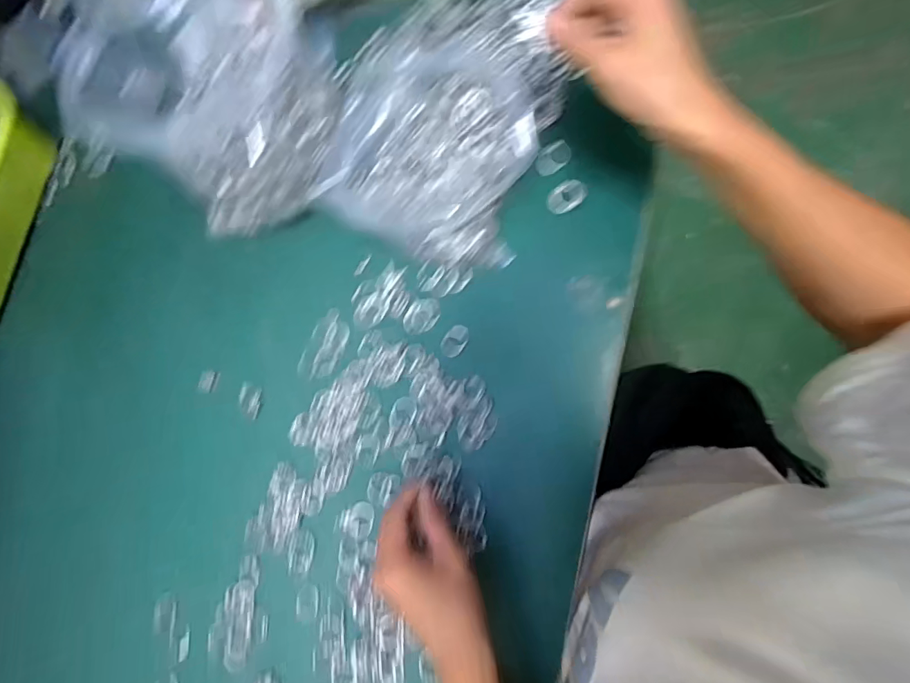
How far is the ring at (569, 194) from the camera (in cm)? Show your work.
Opposite edges: (548, 209), (584, 184)
Actual size ≈ 3.8 cm
Size in the image = √((584 − 548)² + (209 − 184)²) = 44 px
Focal length ≈ 470 px
Depth = focal length × actual size ÷ size in the image = 470 × 3.8 ÷ 44 = 40.6 cm
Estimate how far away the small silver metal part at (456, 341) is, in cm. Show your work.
Opposite edges: (465, 326), (445, 356)
Actual size ≈ 3.2 cm
Size in the image = √((465 − 445)² + (356 − 326)²) = 36 px
Depth = focal length × actual size ÷ size in the image = 470 × 3.2 ÷ 36 = 41.8 cm
